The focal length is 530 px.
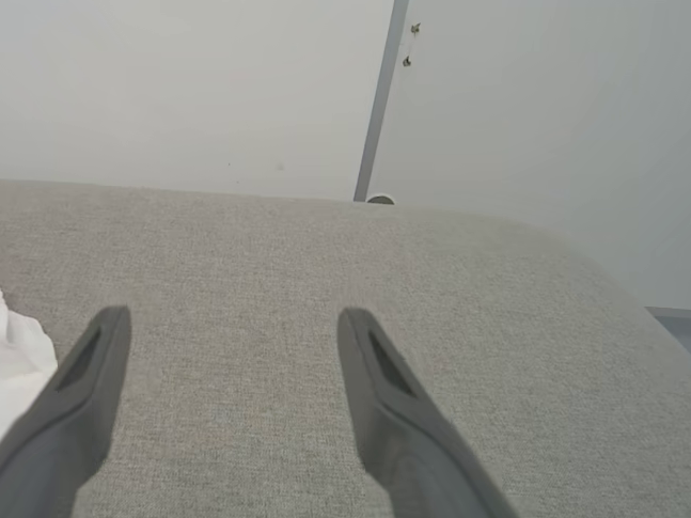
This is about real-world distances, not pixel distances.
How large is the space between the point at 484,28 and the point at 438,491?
0.70 m

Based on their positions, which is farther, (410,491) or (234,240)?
(234,240)

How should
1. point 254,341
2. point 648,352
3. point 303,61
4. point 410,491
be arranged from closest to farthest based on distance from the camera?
point 410,491
point 254,341
point 648,352
point 303,61

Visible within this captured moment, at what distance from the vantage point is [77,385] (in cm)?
7.9

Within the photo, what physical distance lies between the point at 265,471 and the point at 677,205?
868 mm

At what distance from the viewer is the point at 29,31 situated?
50.1 centimetres

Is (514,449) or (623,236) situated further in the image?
(623,236)

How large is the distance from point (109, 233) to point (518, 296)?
0.940 ft

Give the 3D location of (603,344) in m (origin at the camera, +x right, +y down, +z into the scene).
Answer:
(0.156, 0.052, 0.366)

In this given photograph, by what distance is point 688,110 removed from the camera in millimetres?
804

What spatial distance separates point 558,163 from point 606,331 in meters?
0.49

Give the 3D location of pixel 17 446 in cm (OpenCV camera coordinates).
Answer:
(-4.5, 2.7, 6.7)

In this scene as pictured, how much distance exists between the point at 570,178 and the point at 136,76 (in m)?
0.62

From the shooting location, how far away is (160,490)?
0.21 meters

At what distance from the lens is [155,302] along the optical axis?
295mm

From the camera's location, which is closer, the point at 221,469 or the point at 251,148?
the point at 221,469

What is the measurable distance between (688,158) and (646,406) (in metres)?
0.66

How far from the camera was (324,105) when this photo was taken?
2.070ft

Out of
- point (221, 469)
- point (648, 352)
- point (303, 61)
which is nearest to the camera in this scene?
point (221, 469)

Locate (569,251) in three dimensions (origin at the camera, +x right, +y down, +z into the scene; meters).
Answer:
(0.179, -0.007, 0.476)

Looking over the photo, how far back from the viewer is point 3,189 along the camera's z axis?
0.38 m

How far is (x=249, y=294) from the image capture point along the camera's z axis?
0.32 m

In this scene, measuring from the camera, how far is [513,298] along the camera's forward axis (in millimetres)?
390
